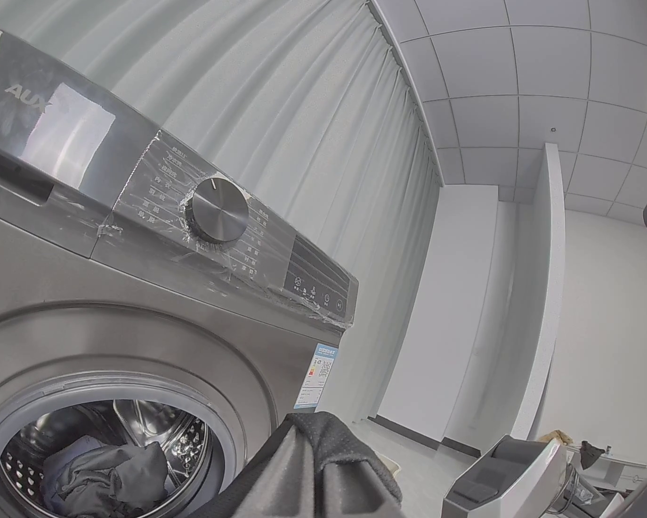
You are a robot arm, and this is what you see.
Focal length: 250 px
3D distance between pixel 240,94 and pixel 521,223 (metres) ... 3.10
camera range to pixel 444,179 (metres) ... 2.88
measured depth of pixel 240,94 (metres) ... 0.77
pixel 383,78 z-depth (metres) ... 1.60
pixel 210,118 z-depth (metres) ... 0.70
